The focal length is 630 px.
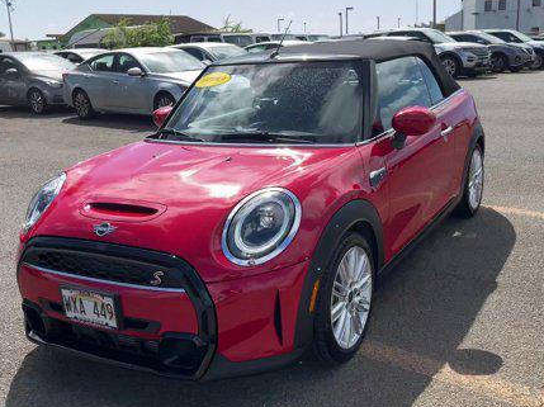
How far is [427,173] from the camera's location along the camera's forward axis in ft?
13.3

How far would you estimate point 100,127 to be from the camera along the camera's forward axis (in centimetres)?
1192

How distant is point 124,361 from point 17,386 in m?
0.74

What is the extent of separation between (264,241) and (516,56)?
2171 cm

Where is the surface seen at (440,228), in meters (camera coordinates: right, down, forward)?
(1.39, 0.21, 5.12)

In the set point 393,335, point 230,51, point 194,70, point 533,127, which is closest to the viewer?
point 393,335

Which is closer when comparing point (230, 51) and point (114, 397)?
point (114, 397)

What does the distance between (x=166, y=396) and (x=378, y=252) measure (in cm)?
132

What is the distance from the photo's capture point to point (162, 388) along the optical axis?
306cm

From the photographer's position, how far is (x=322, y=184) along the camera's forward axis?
301cm

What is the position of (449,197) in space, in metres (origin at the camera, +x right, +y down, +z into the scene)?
(1.31, -0.05, 4.58)

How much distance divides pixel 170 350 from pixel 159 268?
365 mm

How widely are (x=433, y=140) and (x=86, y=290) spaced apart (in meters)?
2.46

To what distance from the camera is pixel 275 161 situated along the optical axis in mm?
3231

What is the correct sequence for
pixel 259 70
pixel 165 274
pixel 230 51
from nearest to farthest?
pixel 165 274, pixel 259 70, pixel 230 51

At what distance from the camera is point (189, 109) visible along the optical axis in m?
4.19

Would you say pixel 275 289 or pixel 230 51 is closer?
pixel 275 289

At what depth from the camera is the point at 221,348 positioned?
264 cm

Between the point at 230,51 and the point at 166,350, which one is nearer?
the point at 166,350

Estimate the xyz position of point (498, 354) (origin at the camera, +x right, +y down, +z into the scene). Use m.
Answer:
(1.16, 0.77, 3.16)

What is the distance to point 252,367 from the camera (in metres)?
2.71

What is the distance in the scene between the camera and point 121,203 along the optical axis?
295 centimetres

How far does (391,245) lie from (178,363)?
57.3 inches
